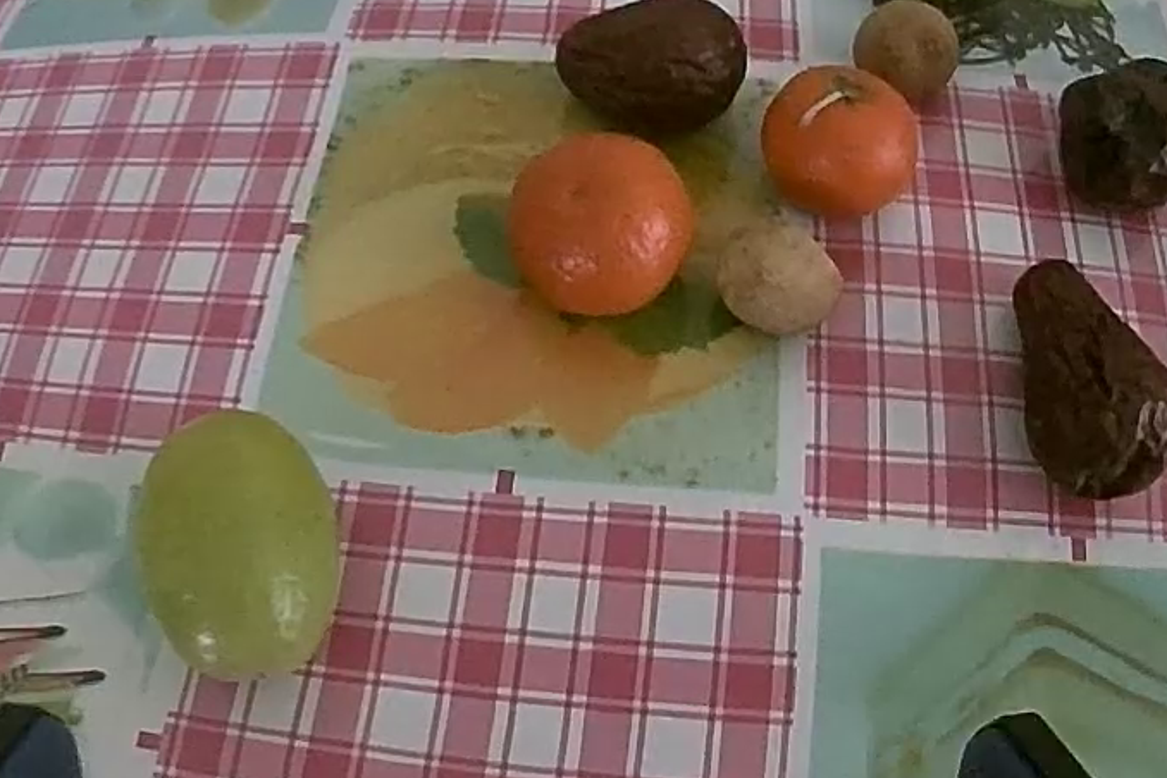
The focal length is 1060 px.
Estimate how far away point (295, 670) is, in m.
0.192
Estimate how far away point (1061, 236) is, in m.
0.232
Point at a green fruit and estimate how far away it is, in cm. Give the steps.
Location: (236, 517)
Edges: (212, 411), (260, 675)
Apparent size = √((260 - 212)² + (675 - 411)²) = 268 px
Physical size ≈ 5.0 cm
Distance from the camera = focal length × physical size / apparent size = 1060 × 5.0 / 268 = 19.8 cm
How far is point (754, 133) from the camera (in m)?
0.253
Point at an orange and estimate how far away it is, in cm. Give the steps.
Location: (599, 207)
Edges: (506, 224), (694, 224)
Apparent size = 694 - 506 = 188 px
Physical size ≈ 3.9 cm
Distance from the camera = focal length × physical size / apparent size = 1060 × 3.9 / 188 = 22.0 cm
